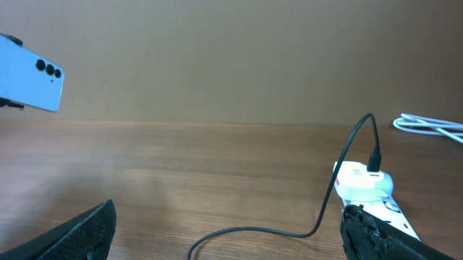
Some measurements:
Input: Must the end effector translate rightward to align with the socket at (364, 180)? Reply YES or NO.
Output: YES
Input: Give the along-axis distance from the fingertip plane to the socket at (364, 180). (Unit: m) Round it. Reply in plain English.
Output: Approximately 0.19 m.
